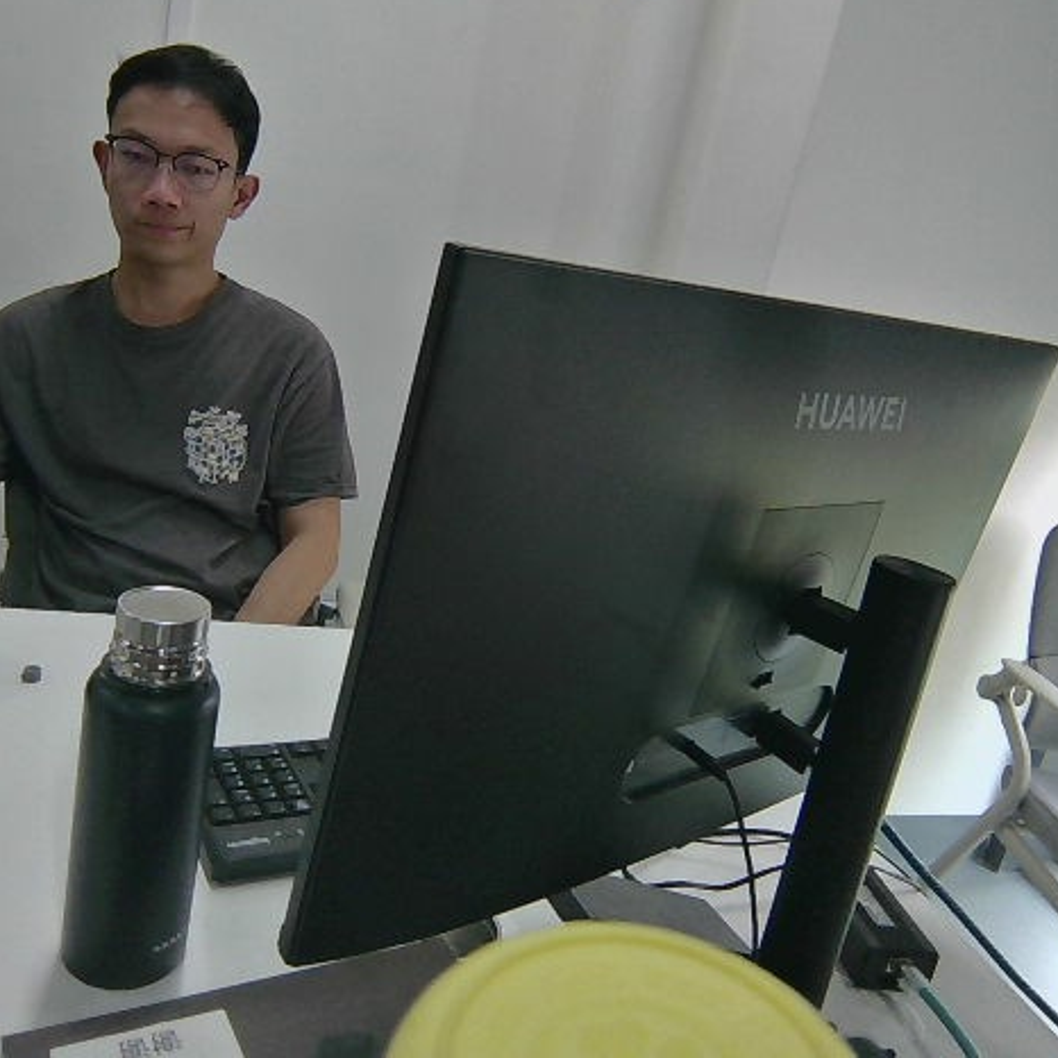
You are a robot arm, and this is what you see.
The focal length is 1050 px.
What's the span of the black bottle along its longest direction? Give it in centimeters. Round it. 23 centimeters
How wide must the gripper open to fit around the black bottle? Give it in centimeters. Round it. 6 centimeters
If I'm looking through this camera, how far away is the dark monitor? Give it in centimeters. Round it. 45 centimeters
